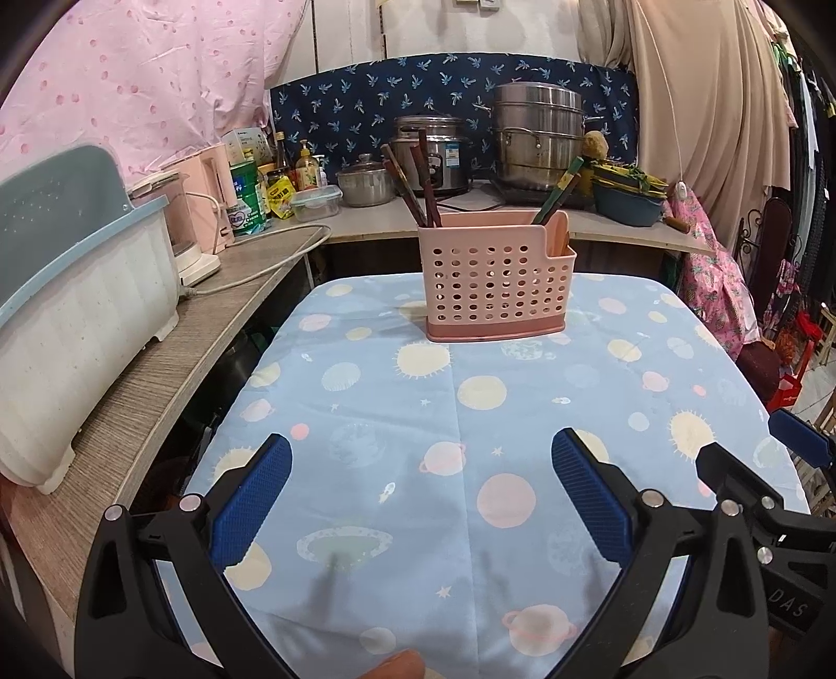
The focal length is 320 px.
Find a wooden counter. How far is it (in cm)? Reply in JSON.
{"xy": [157, 361], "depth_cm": 29.7}
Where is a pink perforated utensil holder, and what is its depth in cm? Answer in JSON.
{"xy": [494, 277], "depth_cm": 34.7}
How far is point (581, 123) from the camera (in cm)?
67.0
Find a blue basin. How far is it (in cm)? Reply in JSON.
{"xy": [630, 201], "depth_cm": 66.0}
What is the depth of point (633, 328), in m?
0.38
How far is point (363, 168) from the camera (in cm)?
82.8
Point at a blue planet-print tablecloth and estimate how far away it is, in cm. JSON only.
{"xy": [471, 397], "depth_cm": 31.7}
